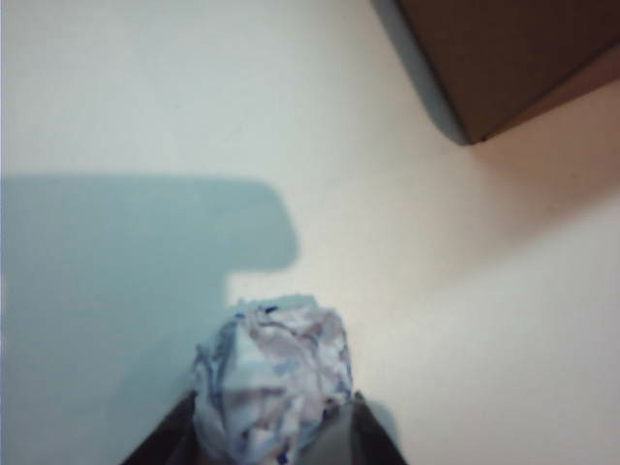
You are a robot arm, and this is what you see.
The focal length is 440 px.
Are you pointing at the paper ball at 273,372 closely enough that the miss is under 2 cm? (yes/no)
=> yes
